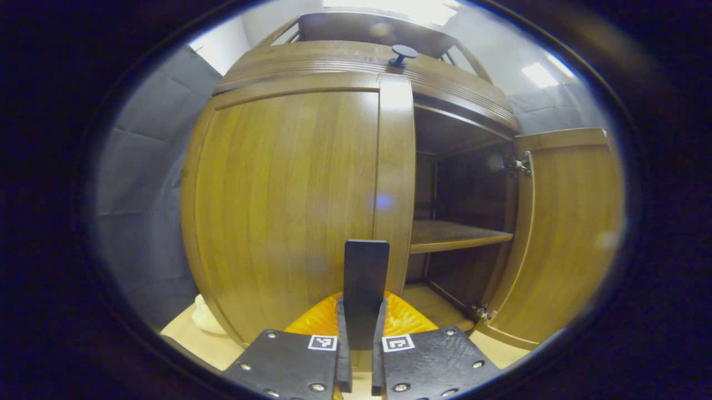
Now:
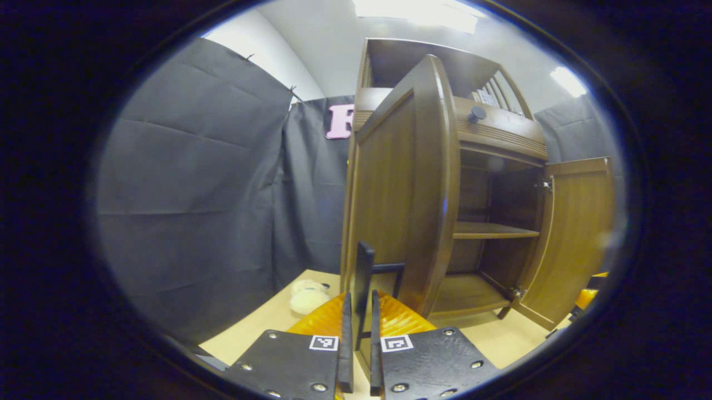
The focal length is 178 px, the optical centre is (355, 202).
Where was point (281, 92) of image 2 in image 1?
[213, 81]
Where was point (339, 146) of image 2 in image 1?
hidden
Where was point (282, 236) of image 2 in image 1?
hidden
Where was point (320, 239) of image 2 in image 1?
hidden
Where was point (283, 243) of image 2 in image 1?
hidden
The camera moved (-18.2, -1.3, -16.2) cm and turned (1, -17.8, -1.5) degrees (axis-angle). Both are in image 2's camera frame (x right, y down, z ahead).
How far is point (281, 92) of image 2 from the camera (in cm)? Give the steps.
Same point in image 1: (213, 81)
Lens distortion: too large to triangulate
Depth ≈ 129.3 cm
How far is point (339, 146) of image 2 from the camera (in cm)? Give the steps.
Same point in image 1: hidden, so can't triangulate
Depth ≈ 135.3 cm
